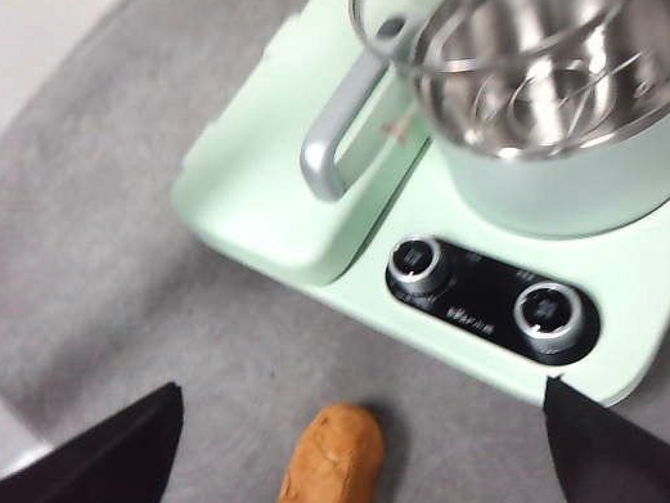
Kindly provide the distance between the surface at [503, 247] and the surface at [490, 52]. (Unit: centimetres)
11.6 centimetres.
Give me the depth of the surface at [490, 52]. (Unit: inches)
13.4 inches.
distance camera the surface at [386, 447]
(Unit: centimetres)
37.9 centimetres.
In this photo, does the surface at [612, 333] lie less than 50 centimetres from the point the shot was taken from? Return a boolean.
True
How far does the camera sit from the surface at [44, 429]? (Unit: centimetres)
51.2 centimetres.
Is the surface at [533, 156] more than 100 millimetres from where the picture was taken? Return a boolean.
True
